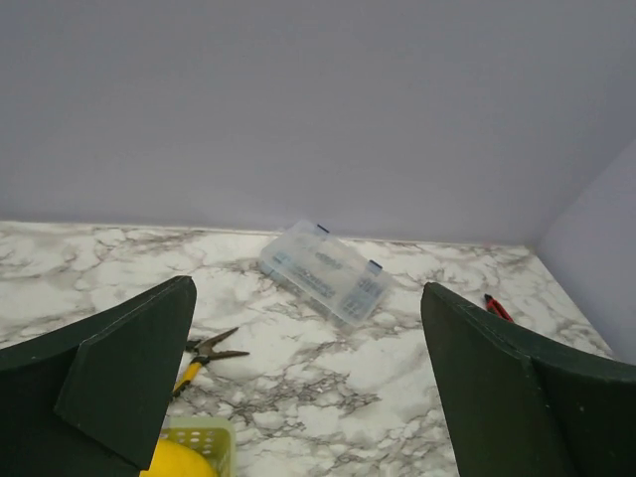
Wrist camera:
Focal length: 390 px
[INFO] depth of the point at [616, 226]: 812 mm
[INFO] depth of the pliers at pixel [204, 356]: 514 mm
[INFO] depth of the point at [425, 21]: 512 mm
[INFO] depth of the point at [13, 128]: 495 mm
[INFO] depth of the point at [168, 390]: 126 mm
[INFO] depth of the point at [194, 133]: 556 mm
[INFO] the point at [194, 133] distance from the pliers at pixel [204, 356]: 311 mm
